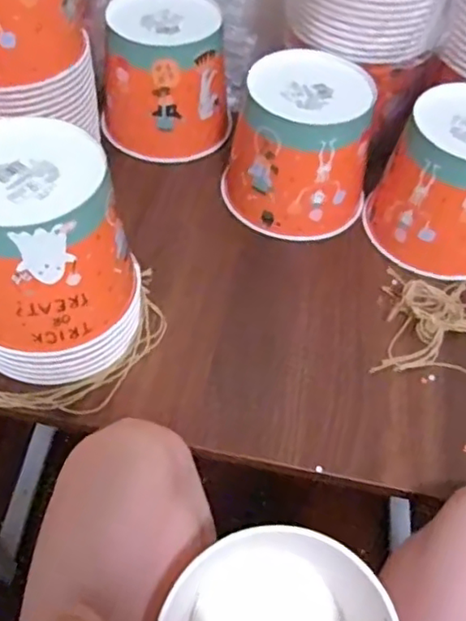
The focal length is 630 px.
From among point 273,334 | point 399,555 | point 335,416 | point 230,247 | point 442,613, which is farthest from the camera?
point 230,247

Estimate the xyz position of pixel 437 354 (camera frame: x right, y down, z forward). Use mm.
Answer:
(200, 44, 623)

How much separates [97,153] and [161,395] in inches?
8.74

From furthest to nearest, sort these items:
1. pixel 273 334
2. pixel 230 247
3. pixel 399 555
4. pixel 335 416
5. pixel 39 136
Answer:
pixel 230 247 → pixel 273 334 → pixel 335 416 → pixel 39 136 → pixel 399 555

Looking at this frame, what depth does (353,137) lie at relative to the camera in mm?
653

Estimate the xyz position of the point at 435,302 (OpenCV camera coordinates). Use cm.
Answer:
(20.5, -0.7, 65.0)

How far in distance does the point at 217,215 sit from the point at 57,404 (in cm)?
30.4

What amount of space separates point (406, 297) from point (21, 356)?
380 mm

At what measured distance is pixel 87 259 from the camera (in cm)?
50.2

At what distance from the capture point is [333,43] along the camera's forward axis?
27.56 inches

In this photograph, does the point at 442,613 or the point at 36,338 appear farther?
the point at 36,338

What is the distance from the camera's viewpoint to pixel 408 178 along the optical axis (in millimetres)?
663

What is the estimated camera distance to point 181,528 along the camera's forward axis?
0.47 m

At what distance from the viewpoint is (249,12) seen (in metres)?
0.83

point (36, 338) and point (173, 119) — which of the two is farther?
point (173, 119)

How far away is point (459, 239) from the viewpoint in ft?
2.12

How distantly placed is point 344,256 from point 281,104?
0.17 m

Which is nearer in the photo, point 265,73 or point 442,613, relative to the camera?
point 442,613

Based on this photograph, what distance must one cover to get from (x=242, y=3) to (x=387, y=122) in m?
0.24

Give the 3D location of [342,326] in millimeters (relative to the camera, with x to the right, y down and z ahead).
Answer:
(111, 18, 644)

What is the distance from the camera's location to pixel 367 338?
634 millimetres

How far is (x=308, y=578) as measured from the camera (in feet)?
1.74

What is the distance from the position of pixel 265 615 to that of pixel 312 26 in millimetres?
591
